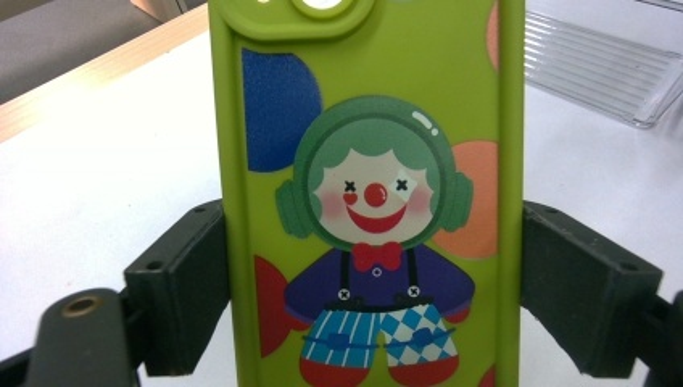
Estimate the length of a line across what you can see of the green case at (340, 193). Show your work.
Physical size ≈ 6.4 cm
Edges: (224, 193), (521, 193)
Size in the image = 521 - 224 = 297 px
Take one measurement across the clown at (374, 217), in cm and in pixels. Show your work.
Physical size ≈ 5.6 cm
Edges: (372, 97), (377, 353)
Size in the image = √((377 - 372)² + (353 - 97)²) = 256 px
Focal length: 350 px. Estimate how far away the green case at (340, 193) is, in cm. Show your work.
Distance = focal length · physical size / size in the image = 350 · 6.4 / 297 = 7.5 cm
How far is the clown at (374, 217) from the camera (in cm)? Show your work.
Distance = focal length · physical size / size in the image = 350 · 5.6 / 256 = 7.7 cm
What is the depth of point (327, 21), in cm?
7.0
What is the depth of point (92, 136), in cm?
26.8
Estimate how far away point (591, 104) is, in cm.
24.9
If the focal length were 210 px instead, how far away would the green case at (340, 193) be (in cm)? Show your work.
Distance = focal length · physical size / size in the image = 210 · 6.4 / 297 = 4.5 cm
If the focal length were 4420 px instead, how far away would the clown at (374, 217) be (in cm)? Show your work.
Distance = focal length · physical size / size in the image = 4420 · 5.6 / 256 = 96.7 cm
